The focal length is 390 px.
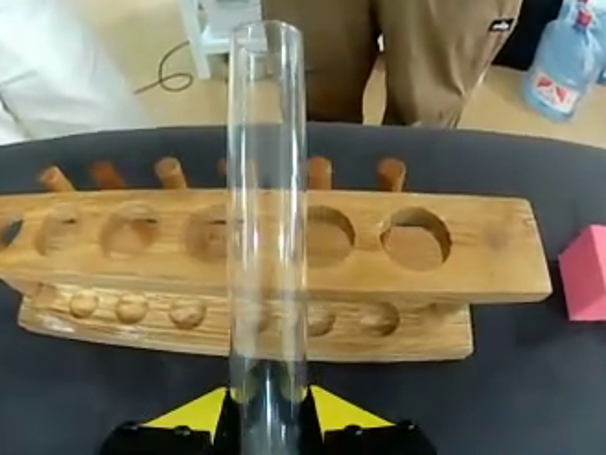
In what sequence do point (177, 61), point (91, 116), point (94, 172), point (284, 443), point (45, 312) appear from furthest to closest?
point (177, 61)
point (91, 116)
point (45, 312)
point (94, 172)
point (284, 443)

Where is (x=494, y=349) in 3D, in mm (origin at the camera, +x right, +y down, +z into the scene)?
(98, 60, 174)

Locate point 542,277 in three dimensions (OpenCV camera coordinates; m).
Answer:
(0.074, 0.014, 0.103)

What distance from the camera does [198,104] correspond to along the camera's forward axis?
4.647ft

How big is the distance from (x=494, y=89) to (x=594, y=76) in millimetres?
440

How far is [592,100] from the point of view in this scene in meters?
1.369

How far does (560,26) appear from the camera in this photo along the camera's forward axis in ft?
3.566

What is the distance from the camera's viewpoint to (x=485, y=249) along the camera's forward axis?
10.8 centimetres

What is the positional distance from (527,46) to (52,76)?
1722mm

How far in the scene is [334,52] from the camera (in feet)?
1.829

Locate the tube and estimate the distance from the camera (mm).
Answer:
(269, 227), 99 mm

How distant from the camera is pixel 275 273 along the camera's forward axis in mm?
98

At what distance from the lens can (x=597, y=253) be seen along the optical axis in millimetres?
160

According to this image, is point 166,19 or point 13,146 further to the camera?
point 166,19

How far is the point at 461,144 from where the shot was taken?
24.6 centimetres

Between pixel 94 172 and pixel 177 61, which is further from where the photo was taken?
pixel 177 61

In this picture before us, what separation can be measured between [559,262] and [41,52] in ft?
2.092

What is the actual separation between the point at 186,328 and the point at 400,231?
11.0 cm
